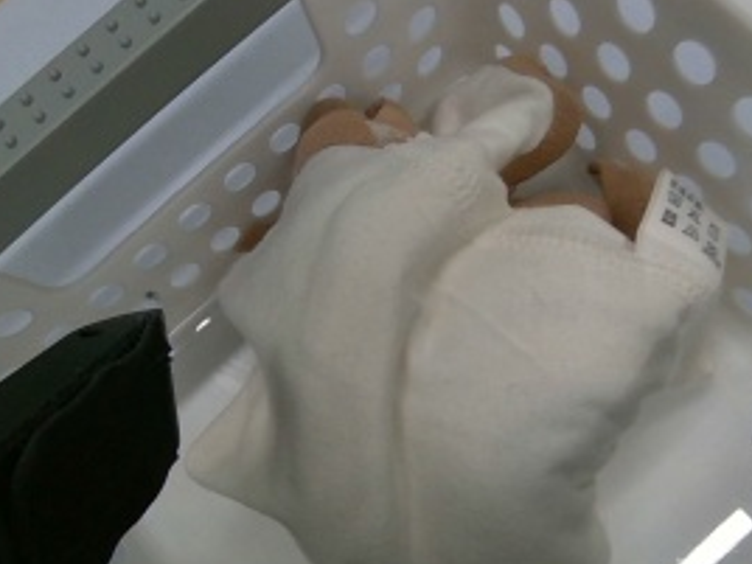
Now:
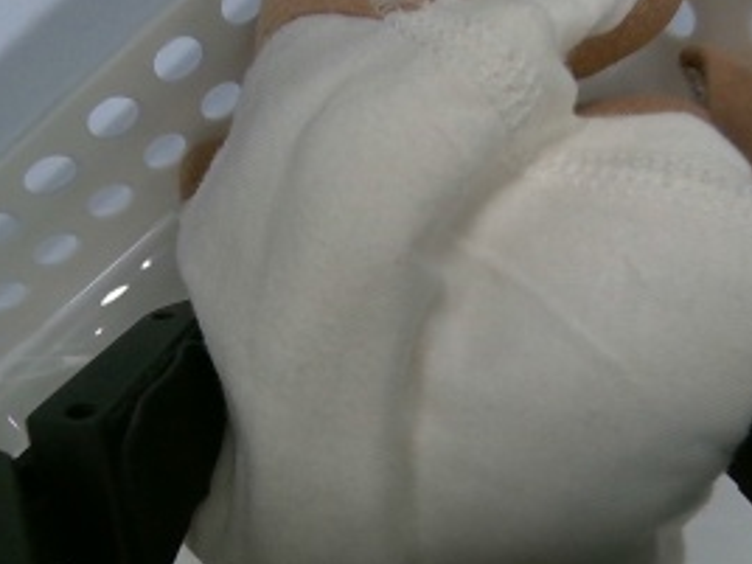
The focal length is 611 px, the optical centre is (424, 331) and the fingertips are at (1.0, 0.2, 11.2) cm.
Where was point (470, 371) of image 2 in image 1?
[435, 359]
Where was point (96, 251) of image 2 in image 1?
[171, 312]
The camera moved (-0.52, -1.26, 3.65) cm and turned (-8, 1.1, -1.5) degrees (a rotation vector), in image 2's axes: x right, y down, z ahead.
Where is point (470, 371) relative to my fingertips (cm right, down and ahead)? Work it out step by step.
In image 1: (435, 359)
Lens distortion: small
With the camera's turn undone = (435, 359) rotated by (8, -1.1, 1.5) degrees = (424, 274)
Shift in y = 274 - 371 = -97 px
Pixels from centre = 274 - 331 = -57 px
Depth = (focal length · move down - pixels from centre · move ahead) / shift = (611 · (-1.26) - (-57) · 3.65) / (-97) = (-769.86 - (-208.05)) / (-97) = -561.81 / (-97) = 5.8 cm
Right of the camera = (x - centre x) · depth / focal length = (470 - 424) · 5.8 / 611 = 0.4 cm
Down from the camera = (y - centre y) · depth / focal length = (371 - 331) · 5.8 / 611 = 0.4 cm
From the fingertips = (right, down, depth) - fingertips = (0.4, 0.4, 5.8) - (1.0, 0.2, 11.2) = (-0.6, 0.2, -5.4) cm
Would closing now pinch that exact spot? no
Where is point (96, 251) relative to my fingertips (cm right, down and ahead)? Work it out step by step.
In image 1: (171, 312)
Lens distortion: small
With the camera's turn undone = (171, 312) rotated by (8, -1.1, 1.5) degrees = (155, 218)
Shift in x = 155 - 96 = 59 px
Pixels from centre = 155 - 424 = -269 px
Depth = (focal length · move right - pixels from centre · move ahead) / shift = (611 · (-0.52) - (-269) · 3.65) / 59 = (-317.72 - (-981.85)) / 59 = 664.13 / 59 = 11.3 cm
Right of the camera = (x - centre x) · depth / focal length = (96 - 424) · 11.3 / 611 = -6.1 cm
Down from the camera = (y - centre y) · depth / focal length = (251 - 331) · 11.3 / 611 = -1.5 cm
From the fingertips = (right, down, depth) - fingertips = (-6.1, -1.5, 11.3) - (1.0, 0.2, 11.2) = (-7.1, -1.7, 0.1) cm
Would closing now pinch that exact spot? no
